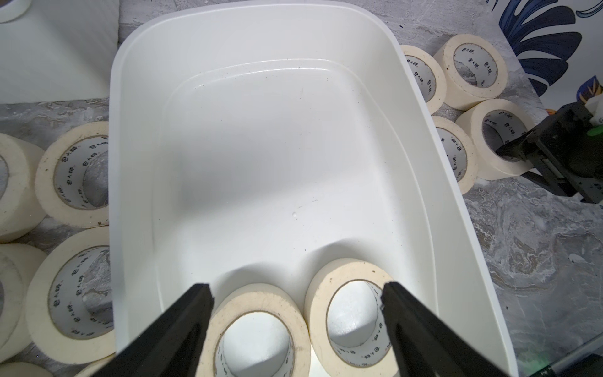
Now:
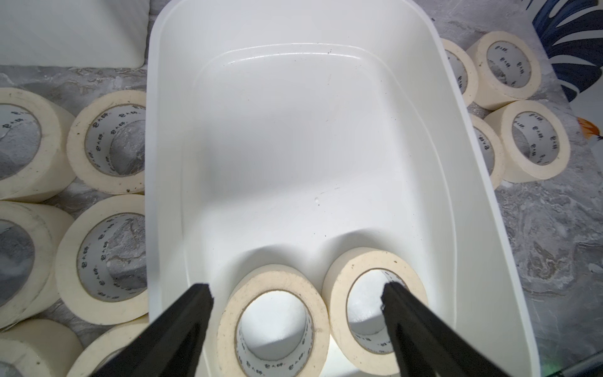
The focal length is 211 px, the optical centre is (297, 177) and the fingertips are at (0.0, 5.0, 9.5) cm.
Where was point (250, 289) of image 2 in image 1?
[228, 313]
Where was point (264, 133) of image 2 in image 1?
[238, 150]
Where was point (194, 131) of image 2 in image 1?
[164, 152]
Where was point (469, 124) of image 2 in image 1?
[434, 129]
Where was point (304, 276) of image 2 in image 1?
[285, 293]
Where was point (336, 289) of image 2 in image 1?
[315, 305]
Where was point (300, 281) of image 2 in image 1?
[278, 300]
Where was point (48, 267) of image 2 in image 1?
[19, 309]
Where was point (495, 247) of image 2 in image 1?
[465, 246]
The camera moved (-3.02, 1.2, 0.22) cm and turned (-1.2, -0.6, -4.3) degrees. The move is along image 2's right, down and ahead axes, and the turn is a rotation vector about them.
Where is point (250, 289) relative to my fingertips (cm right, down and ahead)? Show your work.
Match in image 1: (228, 313)
Lens distortion: small
With the camera's turn undone = (228, 313) rotated by (1.2, 0.6, 4.3) degrees = (222, 301)
Parallax in x = 222 - 250 = -28 px
Pixels from centre = 222 - 297 = -75 px
Depth = (focal length · move right - pixels from centre · move ahead) / parallax = (211 · (-3.02) - (-75) · 0.22) / (-28) = (-637.22 - (-16.5)) / (-28) = -620.72 / (-28) = 22.2 cm
Right of the camera ≈ -4.8 cm
Down from the camera ≈ 11.0 cm
Offset = (right, down, depth) - fingertips = (-4.8, 11.0, 22.2) - (0.0, 5.0, 9.5) = (-4.8, 6.0, 12.7) cm
Between the fingers? no
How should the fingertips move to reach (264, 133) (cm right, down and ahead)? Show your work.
Match in image 1: (238, 150)
Lens distortion: small
With the camera's turn undone = (238, 150) rotated by (1.2, 0.6, 4.3) degrees = (243, 141)
Parallax in x = 243 - 264 = -21 px
Pixels from centre = 243 - 297 = -54 px
Depth = (focal length · move right - pixels from centre · move ahead) / parallax = (211 · (-3.02) - (-54) · 0.22) / (-21) = (-637.22 - (-11.88)) / (-21) = -625.34 / (-21) = 29.8 cm
Right of the camera ≈ -4.6 cm
Down from the camera ≈ -5.8 cm
Offset = (right, down, depth) - fingertips = (-4.6, -5.8, 29.8) - (0.0, 5.0, 9.5) = (-4.6, -10.8, 20.3) cm
Between the fingers? no
